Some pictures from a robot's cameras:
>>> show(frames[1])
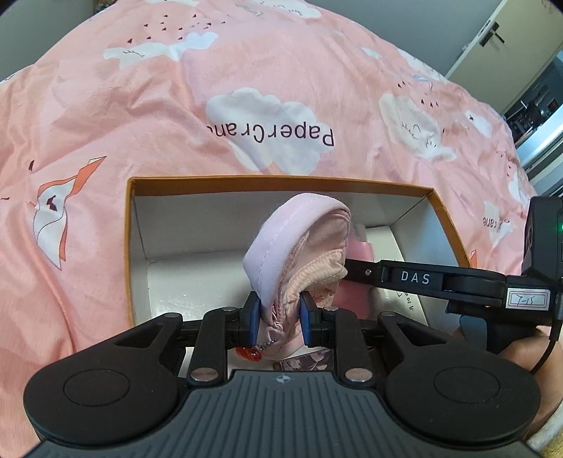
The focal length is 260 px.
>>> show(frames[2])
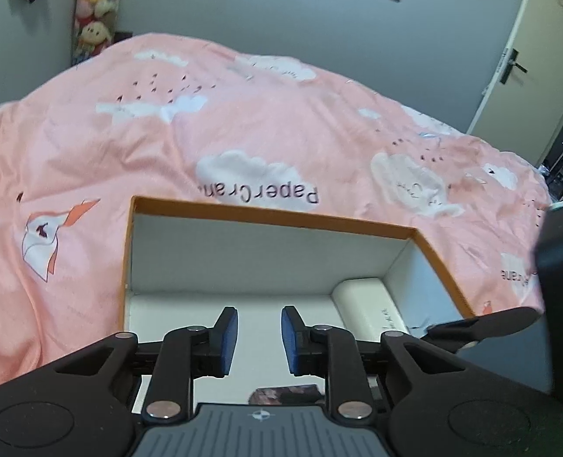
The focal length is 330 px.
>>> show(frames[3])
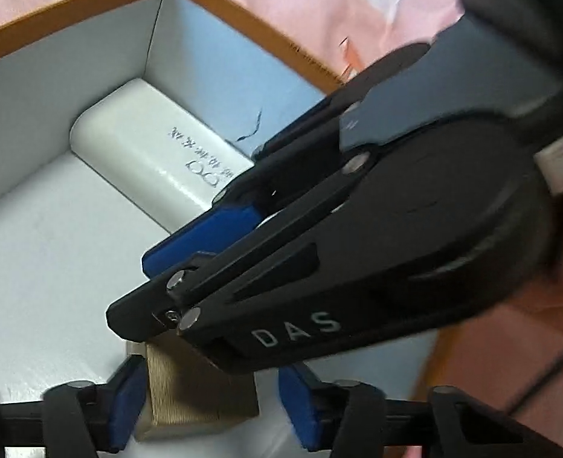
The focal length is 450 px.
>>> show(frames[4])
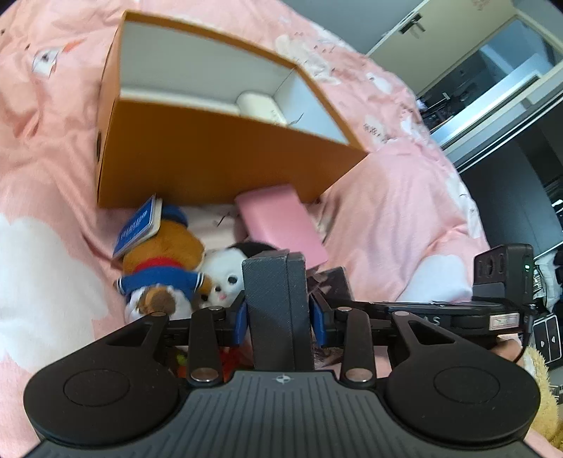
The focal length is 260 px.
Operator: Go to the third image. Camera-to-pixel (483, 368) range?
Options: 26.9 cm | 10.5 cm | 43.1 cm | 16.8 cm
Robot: 26.9 cm
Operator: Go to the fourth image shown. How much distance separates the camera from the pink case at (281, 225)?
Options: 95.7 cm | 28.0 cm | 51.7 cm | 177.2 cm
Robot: 28.0 cm
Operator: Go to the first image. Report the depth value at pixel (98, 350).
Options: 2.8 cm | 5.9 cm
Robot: 5.9 cm
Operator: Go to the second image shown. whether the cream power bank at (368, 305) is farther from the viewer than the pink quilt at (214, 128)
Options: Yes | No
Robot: No
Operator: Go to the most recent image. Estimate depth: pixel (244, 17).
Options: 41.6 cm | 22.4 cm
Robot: 41.6 cm
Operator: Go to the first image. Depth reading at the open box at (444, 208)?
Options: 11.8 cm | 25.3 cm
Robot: 25.3 cm
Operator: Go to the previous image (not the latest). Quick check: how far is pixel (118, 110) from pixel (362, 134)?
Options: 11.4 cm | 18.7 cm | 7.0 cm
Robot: 18.7 cm
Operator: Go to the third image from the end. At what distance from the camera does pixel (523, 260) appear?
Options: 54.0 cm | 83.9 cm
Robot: 54.0 cm
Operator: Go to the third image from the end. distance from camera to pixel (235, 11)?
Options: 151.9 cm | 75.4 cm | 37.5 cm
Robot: 151.9 cm
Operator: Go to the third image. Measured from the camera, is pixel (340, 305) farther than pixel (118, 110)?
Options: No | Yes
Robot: No
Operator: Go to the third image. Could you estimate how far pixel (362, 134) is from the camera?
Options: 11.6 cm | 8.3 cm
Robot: 11.6 cm
